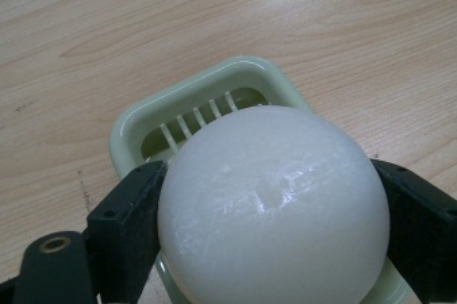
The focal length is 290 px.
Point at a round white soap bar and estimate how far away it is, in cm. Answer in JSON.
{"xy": [275, 220], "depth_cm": 6.9}
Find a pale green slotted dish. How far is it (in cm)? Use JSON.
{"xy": [245, 83], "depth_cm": 14.2}
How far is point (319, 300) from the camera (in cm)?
6.9
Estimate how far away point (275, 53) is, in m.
0.177
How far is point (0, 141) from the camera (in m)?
0.161
